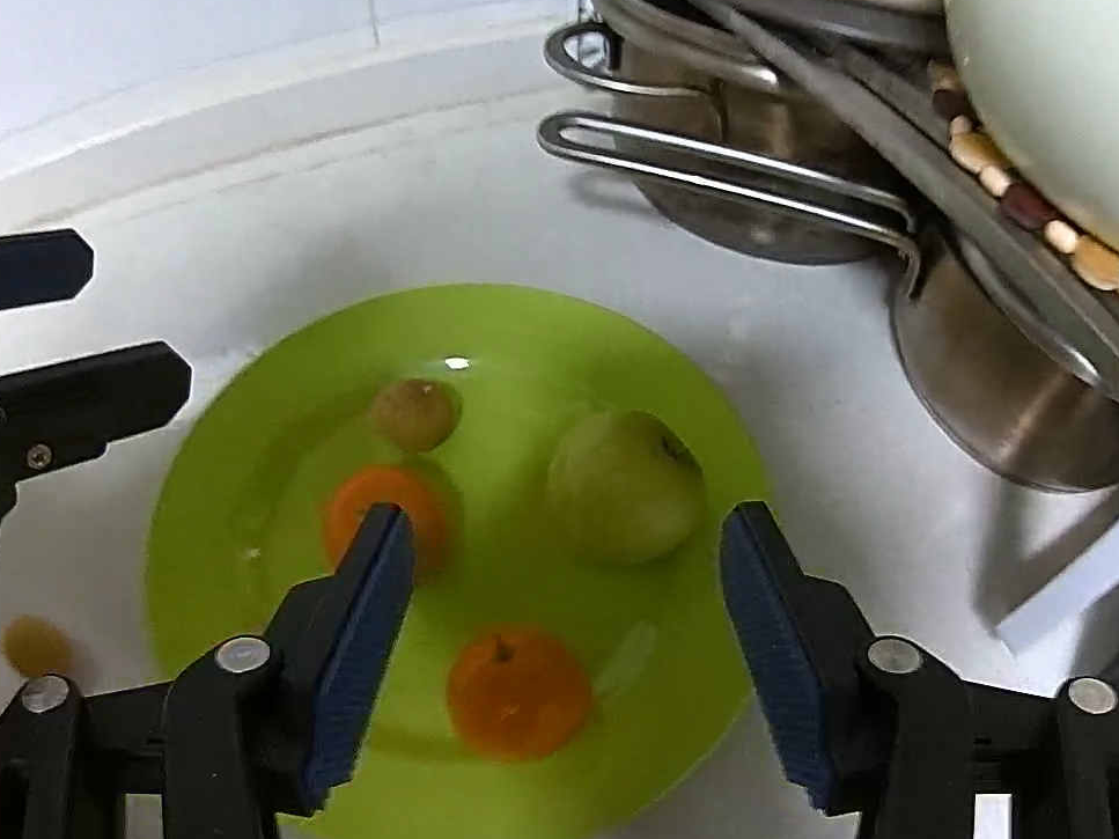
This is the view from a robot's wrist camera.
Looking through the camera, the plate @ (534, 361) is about 28 cm away.
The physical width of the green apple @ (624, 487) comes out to 5 cm.
